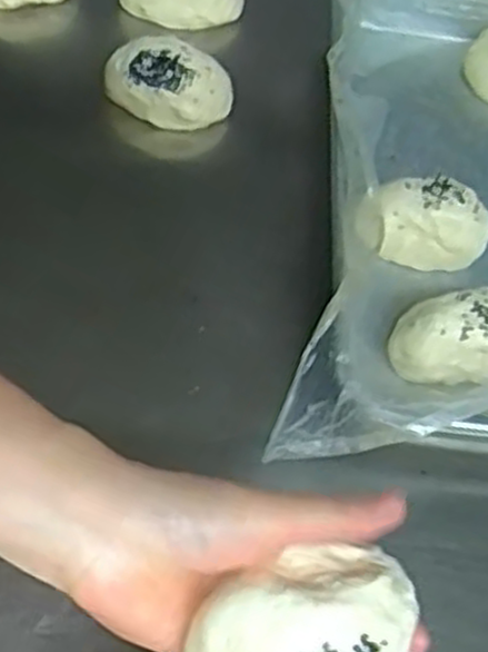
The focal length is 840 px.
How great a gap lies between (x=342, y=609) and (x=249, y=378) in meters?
0.231

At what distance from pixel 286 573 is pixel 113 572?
0.066 metres

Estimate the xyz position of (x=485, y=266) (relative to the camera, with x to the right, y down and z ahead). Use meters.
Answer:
(0.166, -0.041, 0.590)

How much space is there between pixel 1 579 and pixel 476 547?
266 mm

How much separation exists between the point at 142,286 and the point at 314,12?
0.355 m

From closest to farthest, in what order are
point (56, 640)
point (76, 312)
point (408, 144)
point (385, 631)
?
point (385, 631), point (56, 640), point (76, 312), point (408, 144)

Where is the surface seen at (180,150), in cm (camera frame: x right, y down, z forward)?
(-4.9, -13.4, 64.4)

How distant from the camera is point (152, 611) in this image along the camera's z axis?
1.060 ft

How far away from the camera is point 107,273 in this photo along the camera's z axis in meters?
0.558

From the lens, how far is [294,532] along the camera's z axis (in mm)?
326

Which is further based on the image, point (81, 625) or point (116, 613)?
point (81, 625)

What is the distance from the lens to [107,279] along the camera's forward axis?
0.557 meters

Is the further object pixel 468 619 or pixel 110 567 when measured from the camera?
pixel 468 619

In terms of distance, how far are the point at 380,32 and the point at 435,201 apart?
0.213 meters

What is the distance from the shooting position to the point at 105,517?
12.49 inches

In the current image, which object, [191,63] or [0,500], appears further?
[191,63]

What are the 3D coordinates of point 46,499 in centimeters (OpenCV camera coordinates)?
(-7.5, 6.5, 31.6)

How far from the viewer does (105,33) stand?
68.3 cm

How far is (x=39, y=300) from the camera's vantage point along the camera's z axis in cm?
55.7

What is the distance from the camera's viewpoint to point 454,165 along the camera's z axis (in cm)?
63.6

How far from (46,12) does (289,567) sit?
0.520 m

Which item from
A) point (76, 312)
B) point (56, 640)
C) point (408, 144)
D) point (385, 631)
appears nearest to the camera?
point (385, 631)

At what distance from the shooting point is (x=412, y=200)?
0.563 meters
